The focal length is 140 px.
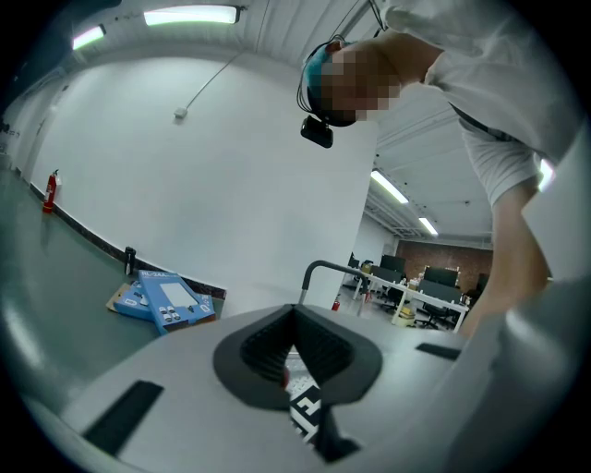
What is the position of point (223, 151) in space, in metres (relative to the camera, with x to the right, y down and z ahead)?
(-0.517, -0.619, 0.852)

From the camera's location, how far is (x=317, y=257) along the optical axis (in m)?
1.189

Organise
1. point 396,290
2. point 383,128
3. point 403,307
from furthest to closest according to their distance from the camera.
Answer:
1. point 396,290
2. point 403,307
3. point 383,128

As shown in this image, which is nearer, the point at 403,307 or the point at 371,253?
the point at 403,307

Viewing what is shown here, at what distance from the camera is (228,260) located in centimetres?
93.3

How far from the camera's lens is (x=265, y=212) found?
1002 mm

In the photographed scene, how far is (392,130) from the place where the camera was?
1432 mm

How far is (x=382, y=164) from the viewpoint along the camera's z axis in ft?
7.196

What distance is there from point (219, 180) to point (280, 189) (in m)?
0.447

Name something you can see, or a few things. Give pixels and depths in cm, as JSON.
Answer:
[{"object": "white wall", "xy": [231, 166], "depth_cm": 88.5}]

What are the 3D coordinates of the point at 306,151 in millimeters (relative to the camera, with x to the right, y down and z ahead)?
(90, -717, 1075)

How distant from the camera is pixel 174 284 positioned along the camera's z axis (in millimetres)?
661

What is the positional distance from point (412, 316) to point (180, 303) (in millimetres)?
3363

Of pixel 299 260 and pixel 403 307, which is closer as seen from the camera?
pixel 299 260

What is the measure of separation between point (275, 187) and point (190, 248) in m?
0.759

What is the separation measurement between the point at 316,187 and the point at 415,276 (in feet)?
16.419

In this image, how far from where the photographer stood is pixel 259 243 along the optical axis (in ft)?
3.298

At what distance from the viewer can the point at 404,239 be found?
453.1cm
